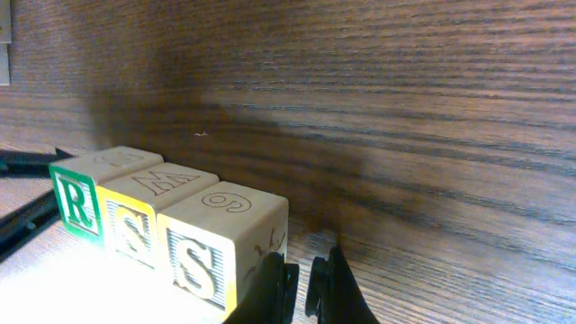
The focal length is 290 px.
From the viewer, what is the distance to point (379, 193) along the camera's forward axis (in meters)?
0.085

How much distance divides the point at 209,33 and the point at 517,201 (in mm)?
101

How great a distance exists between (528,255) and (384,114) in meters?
0.049

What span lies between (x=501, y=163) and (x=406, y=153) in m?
0.021

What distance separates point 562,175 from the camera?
63 mm

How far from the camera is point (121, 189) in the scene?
0.098m

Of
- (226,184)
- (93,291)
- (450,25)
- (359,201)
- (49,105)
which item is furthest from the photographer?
(93,291)

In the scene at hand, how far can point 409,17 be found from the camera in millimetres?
69

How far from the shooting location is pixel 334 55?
81mm

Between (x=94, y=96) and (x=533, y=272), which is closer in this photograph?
(x=533, y=272)

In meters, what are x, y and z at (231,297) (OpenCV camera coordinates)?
(-0.015, 0.038, 0.080)

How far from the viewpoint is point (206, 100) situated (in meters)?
0.107

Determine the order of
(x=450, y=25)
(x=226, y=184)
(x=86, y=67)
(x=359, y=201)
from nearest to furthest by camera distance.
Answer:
(x=450, y=25)
(x=359, y=201)
(x=226, y=184)
(x=86, y=67)

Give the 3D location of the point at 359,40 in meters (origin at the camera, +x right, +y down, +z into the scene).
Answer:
(0.019, -0.031, 0.076)

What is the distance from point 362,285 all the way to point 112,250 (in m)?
0.090

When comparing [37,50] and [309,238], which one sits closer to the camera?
[309,238]

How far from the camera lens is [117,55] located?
0.412ft

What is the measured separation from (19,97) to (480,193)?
9.75 inches

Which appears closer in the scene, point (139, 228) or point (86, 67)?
point (139, 228)

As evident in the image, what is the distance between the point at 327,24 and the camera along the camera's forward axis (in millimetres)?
79

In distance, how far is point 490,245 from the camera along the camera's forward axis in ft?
0.242

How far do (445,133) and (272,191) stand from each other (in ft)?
0.187

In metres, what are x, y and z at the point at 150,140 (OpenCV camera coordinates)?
(-0.060, -0.009, 0.130)
